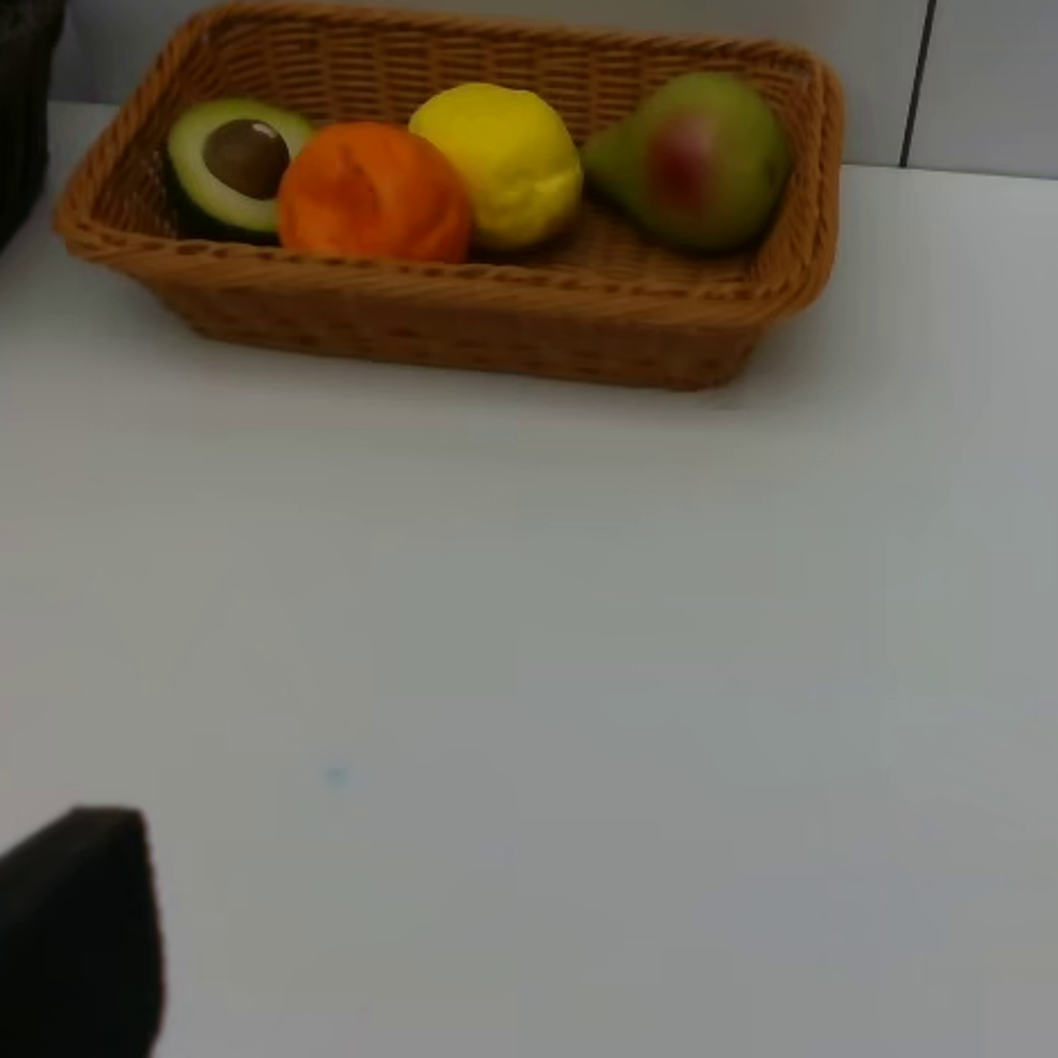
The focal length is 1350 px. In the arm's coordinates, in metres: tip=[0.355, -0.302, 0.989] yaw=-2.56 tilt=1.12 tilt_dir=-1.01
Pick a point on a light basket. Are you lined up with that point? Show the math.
Light basket: pixel (461, 314)
Spot straight below the gripper: below the picture
Offset right in the picture ≈ -0.064 m
Offset up in the picture ≈ 0.329 m
Picture right, in the arm's axes = (cos(yaw), sin(yaw)) = (cos(-2.56), sin(-2.56)) = (-0.836, -0.549)
Picture up, in the arm's axes = (-sin(yaw), cos(yaw)) = (0.549, -0.836)
Move = offset right * picture right + offset up * picture up = -0.064 * (-0.836, -0.549) + 0.329 * (0.549, -0.836) = (0.234, -0.240) m
New position = tip + move = (0.355, -0.302) + (0.234, -0.240) = (0.589, -0.542) m
Length of the move = sqrt(0.234^2 + (-0.240)^2) = 0.335 m
Lined up (within 0.02 m)? 0.335 >= 0.02, so no
